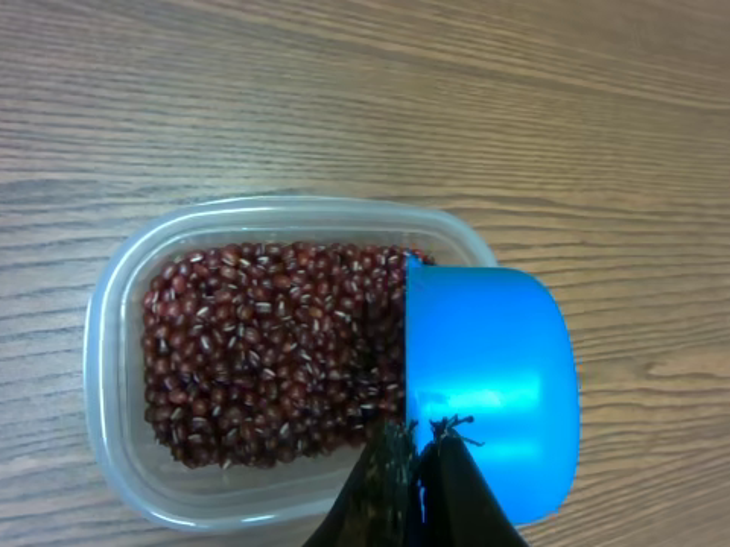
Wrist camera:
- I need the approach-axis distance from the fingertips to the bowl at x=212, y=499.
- Close to 5.1 centimetres.
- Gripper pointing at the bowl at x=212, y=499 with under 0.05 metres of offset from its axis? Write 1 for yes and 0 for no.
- 0
